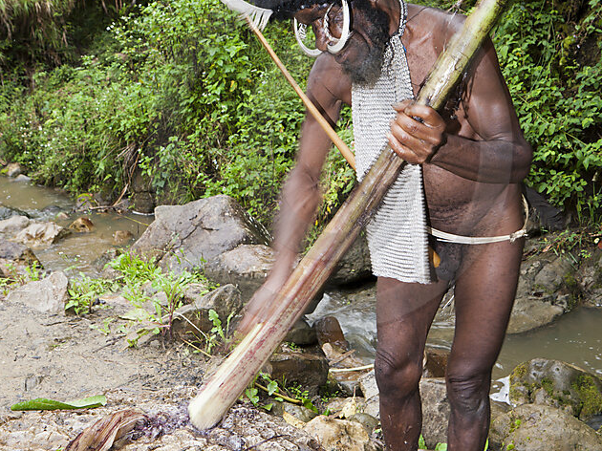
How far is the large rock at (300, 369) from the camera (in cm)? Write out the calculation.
Edge pixels: (266, 362), (327, 379)
Actual size ≈ 31.6 cm
Size in the image = √((327 − 266)² + (379 − 362)²) = 63 px
Focal length ≈ 620 px
Distance = focal length × actual size ÷ size in the image = 620 × 31.6 ÷ 63 = 311.0 cm
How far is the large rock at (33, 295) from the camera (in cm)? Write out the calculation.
Edge pixels: (6, 297), (68, 297)
Actual size ≈ 36.2 cm
Size in the image = 68 − 6 = 62 px
Distance = focal length × actual size ÷ size in the image = 620 × 36.2 ÷ 62 = 362.0 cm
